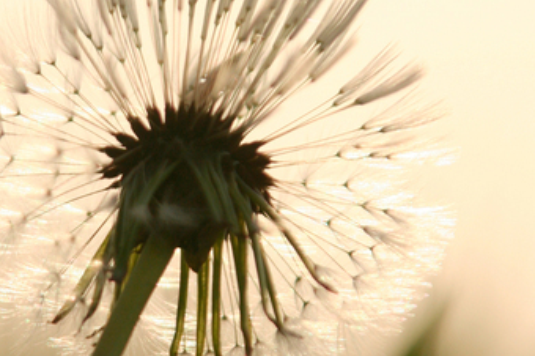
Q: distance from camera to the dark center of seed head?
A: Approx. 11.7 cm.
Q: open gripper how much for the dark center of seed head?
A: Approx. 1.3 cm.
